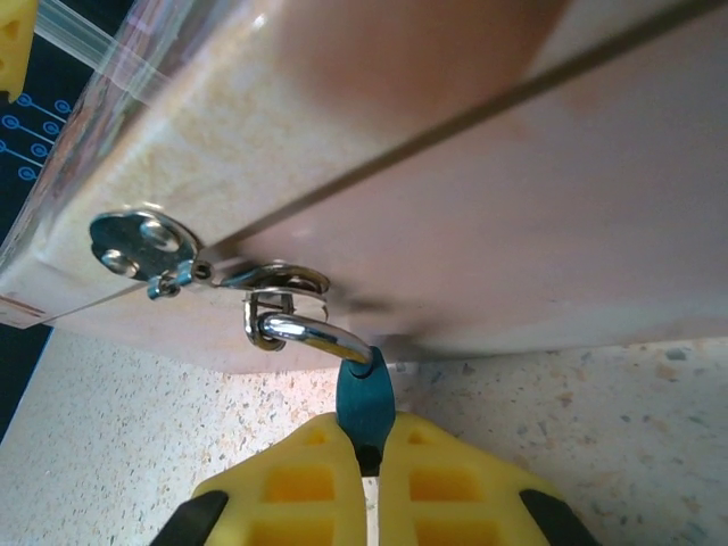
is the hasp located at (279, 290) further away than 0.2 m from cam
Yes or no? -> No
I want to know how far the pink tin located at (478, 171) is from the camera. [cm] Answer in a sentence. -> The pink tin located at (478, 171) lies at roughly 4.9 cm from the camera.
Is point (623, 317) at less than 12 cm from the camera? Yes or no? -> Yes
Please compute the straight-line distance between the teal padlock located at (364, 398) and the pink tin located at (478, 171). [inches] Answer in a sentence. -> In the real scene, the teal padlock located at (364, 398) and the pink tin located at (478, 171) are separated by 2.2 in, point to point.
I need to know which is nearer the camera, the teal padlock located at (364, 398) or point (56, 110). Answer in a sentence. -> Comparing the teal padlock located at (364, 398) with point (56, 110), the nearer to the camera is the teal padlock located at (364, 398).
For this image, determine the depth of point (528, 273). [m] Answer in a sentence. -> Point (528, 273) sits 0.066 m from the camera.
